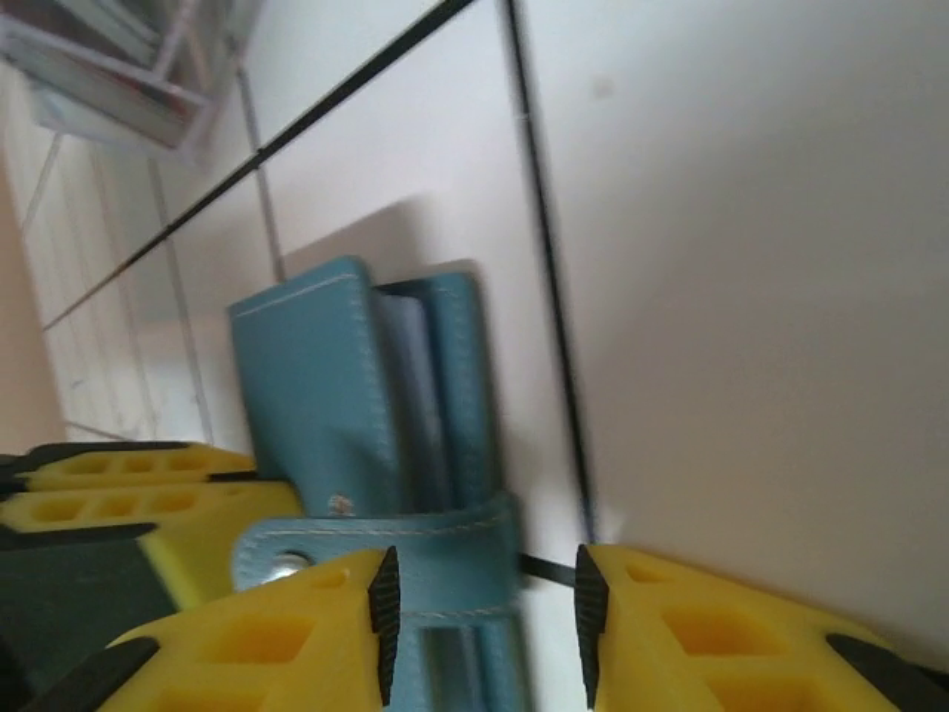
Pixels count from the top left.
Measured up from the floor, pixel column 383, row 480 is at 0.6 in.
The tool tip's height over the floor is 0.7 in.
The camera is 2.9 in above the floor.
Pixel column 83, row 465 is 2.1 in above the floor.
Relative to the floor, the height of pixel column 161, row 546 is 1.9 in.
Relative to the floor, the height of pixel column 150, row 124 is 0.7 in.
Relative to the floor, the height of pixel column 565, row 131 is 0.0 in.
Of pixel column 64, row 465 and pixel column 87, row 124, pixel column 64, row 465 is higher.
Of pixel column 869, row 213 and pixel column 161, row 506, pixel column 869, row 213 is lower.
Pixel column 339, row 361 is 0.6 in above the floor.
